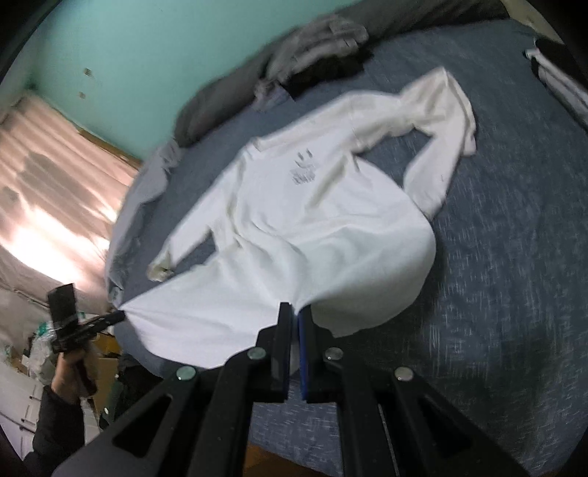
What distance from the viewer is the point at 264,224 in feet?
1.354

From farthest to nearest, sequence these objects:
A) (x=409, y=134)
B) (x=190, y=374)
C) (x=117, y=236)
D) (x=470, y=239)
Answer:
(x=117, y=236) → (x=409, y=134) → (x=470, y=239) → (x=190, y=374)

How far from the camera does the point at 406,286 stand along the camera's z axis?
181 mm

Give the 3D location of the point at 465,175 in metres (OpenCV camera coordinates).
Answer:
(0.223, -0.101, 0.220)

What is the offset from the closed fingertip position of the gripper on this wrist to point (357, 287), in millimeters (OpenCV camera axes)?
(47, -11, 34)

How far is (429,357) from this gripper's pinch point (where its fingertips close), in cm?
15.0

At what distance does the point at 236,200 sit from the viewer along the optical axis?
1.680ft

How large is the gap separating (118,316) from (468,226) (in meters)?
0.530

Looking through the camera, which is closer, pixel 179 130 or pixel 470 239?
pixel 470 239

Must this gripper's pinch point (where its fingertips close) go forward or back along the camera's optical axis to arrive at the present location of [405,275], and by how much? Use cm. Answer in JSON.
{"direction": "forward", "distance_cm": 4.9}

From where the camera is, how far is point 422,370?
0.555 feet

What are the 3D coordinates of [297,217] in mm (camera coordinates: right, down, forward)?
(6, -58, 369)

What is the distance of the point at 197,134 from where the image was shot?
1.054 metres

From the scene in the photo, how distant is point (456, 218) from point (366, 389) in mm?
242

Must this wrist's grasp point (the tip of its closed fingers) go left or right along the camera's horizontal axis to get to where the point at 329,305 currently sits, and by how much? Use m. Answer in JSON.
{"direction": "right", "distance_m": 0.024}

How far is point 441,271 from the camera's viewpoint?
0.204 metres

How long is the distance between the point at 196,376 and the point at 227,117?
45.83 inches

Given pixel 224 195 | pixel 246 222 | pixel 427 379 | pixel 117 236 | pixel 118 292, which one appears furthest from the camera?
pixel 117 236

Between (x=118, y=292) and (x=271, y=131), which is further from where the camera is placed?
(x=118, y=292)

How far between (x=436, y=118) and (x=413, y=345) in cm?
33.7

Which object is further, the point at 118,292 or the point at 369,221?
the point at 118,292

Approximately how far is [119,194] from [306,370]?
227.0cm

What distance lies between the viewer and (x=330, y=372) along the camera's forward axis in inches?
2.94

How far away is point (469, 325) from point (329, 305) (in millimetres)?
145

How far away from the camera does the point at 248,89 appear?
2.577 feet

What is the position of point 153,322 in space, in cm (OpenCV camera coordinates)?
(-19.4, 9.7, 26.2)

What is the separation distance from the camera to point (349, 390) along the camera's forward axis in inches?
2.37
